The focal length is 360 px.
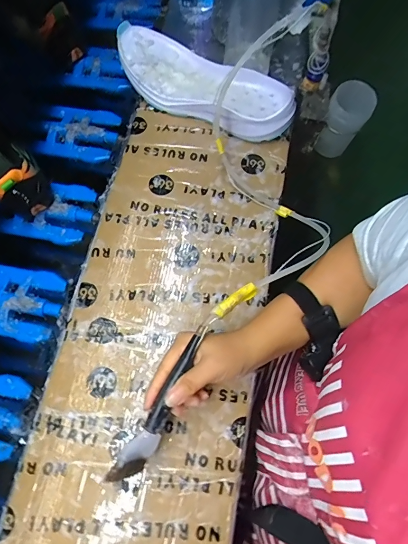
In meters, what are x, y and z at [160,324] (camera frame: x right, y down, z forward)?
(-0.053, 0.064, 0.444)

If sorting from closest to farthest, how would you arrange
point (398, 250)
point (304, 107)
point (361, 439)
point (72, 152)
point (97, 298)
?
point (361, 439), point (398, 250), point (97, 298), point (72, 152), point (304, 107)

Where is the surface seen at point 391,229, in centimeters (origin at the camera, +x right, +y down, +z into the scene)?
(16.1, -3.6, 31.3)

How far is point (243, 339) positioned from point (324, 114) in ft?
1.54

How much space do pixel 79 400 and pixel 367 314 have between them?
320 mm

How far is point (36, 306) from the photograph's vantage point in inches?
18.93

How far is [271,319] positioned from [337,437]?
6.00 inches

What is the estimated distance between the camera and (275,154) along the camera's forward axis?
0.54m

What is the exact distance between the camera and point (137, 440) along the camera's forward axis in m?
0.35

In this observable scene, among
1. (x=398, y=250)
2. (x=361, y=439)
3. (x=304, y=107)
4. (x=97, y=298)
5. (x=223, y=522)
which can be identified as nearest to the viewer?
(x=361, y=439)

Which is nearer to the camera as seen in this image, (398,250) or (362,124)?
(398,250)

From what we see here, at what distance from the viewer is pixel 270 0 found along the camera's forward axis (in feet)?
1.59

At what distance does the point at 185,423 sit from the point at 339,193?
100.3cm

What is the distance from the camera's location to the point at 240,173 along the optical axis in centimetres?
51.8

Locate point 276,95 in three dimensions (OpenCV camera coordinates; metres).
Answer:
(0.104, -0.255, 0.527)

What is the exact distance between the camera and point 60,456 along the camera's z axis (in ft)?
1.29

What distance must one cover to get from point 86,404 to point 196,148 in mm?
372

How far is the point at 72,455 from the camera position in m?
0.39

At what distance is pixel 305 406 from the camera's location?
0.42 meters

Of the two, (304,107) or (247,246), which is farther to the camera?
(304,107)

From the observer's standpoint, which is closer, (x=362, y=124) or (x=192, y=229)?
(x=192, y=229)

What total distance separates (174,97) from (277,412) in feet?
1.50

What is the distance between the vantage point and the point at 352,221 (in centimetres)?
131.7
